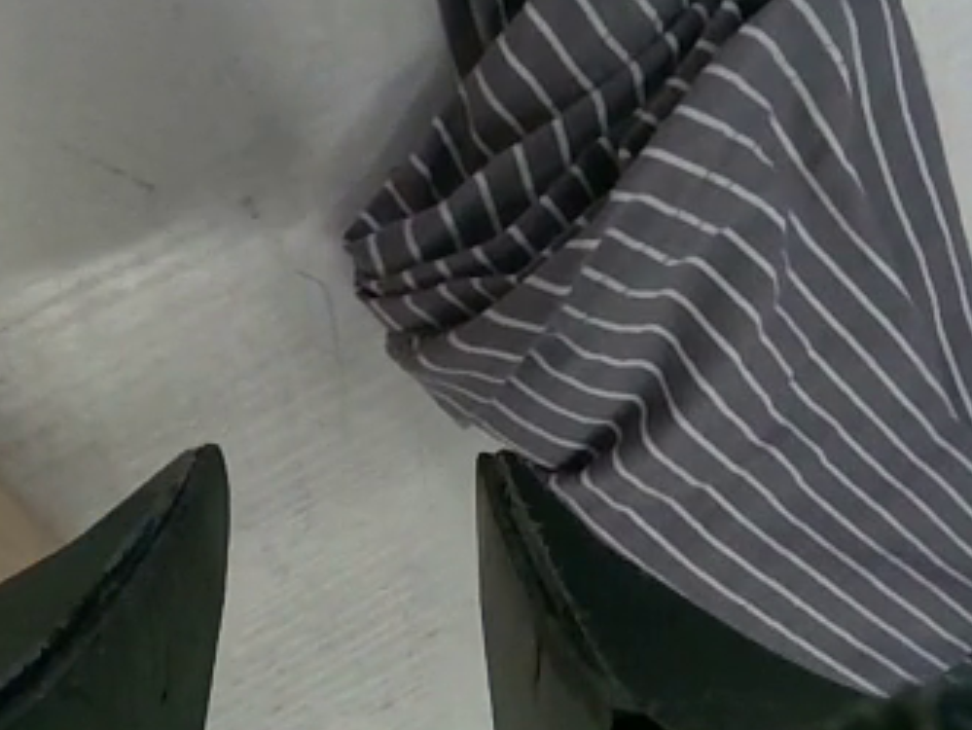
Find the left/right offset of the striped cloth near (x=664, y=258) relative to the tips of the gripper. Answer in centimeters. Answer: From here, 4.8 cm right.
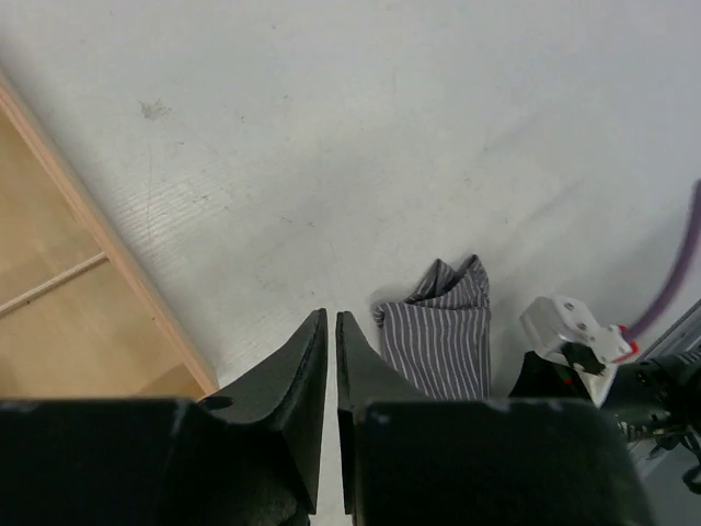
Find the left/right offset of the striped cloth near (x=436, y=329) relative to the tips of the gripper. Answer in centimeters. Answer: From here, 7.8 cm right.
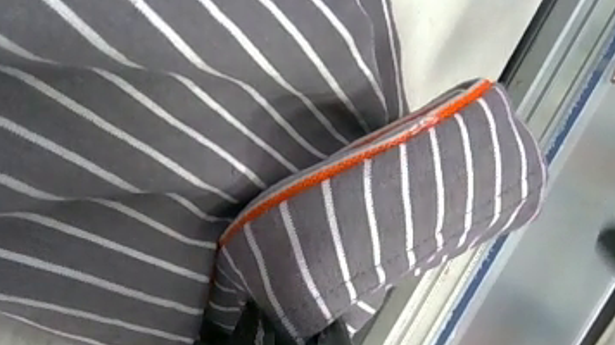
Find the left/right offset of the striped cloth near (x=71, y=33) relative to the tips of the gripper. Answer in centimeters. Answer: From here, 3.0 cm left.
